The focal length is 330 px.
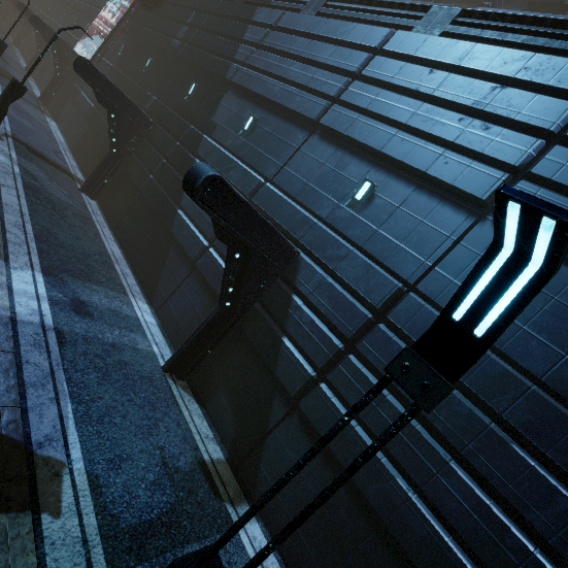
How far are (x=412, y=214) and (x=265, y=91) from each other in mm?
8146

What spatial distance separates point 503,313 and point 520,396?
4.87m

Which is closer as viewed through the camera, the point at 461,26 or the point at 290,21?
the point at 461,26

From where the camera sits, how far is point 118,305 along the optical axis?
33.1 feet

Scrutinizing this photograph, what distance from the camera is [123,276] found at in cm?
1203

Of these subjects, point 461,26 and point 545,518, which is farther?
point 461,26

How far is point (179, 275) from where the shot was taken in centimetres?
1156

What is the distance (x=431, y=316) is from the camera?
675 cm

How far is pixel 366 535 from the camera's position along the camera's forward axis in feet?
19.8

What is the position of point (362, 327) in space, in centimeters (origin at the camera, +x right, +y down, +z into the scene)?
(176, 99, 741)

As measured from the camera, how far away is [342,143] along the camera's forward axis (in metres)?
10.0

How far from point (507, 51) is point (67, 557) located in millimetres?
12831

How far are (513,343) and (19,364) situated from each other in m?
9.04

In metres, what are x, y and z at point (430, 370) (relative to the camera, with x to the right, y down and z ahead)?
(0.96, 0.57, 2.16)

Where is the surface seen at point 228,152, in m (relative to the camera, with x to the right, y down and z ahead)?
(-2.20, -5.16, 13.17)

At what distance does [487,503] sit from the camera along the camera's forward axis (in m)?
5.25

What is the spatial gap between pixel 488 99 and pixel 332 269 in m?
5.33

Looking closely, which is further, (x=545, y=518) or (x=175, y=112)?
(x=175, y=112)

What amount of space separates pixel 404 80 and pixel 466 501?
33.2ft

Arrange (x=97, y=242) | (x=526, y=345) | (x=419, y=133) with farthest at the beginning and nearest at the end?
(x=97, y=242), (x=419, y=133), (x=526, y=345)

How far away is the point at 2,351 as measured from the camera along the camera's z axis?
5808 millimetres

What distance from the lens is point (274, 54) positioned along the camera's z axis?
13.6 meters

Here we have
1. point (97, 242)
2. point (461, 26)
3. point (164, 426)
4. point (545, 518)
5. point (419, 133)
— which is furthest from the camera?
point (97, 242)
